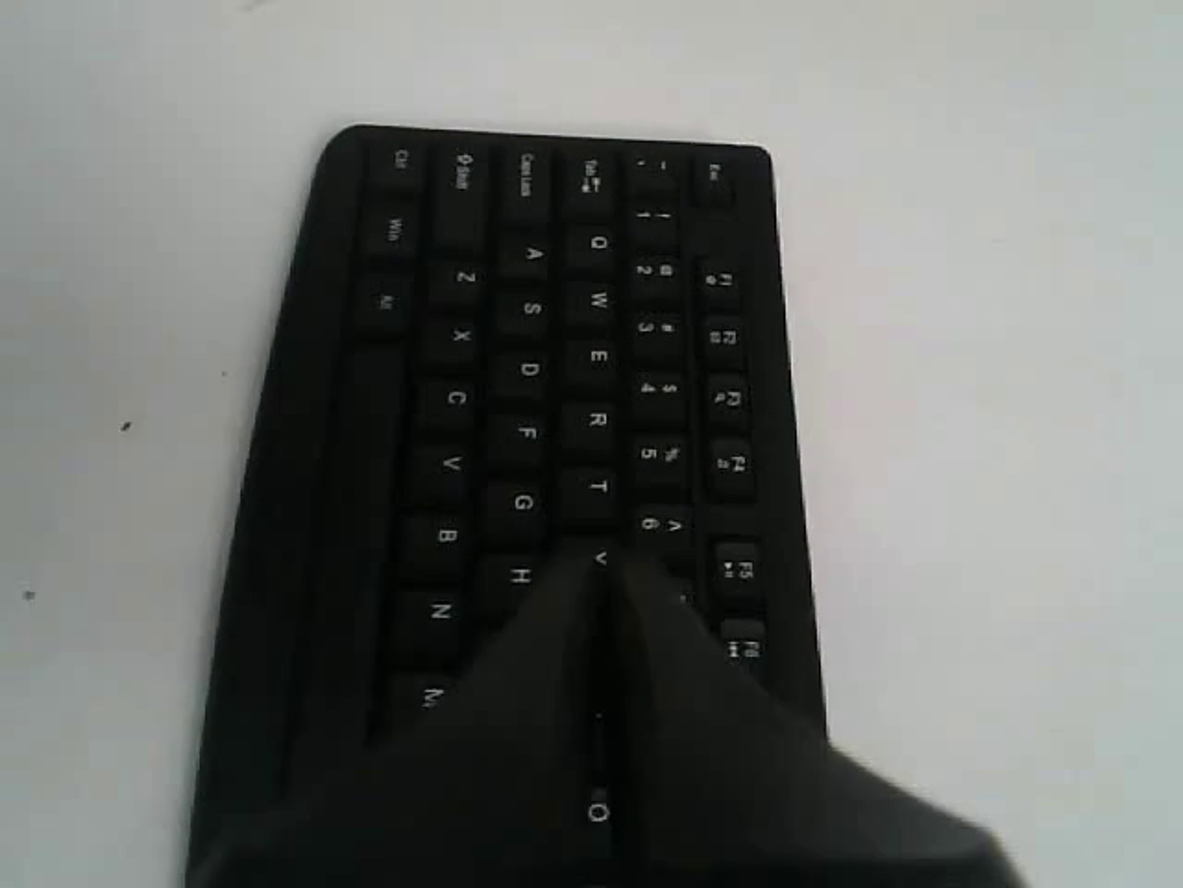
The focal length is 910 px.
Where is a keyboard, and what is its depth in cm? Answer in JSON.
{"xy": [531, 346], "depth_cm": 25.0}
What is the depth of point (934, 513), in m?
0.258
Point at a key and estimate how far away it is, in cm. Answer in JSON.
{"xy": [463, 165], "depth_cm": 27.1}
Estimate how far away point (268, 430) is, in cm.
23.8
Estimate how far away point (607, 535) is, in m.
0.229
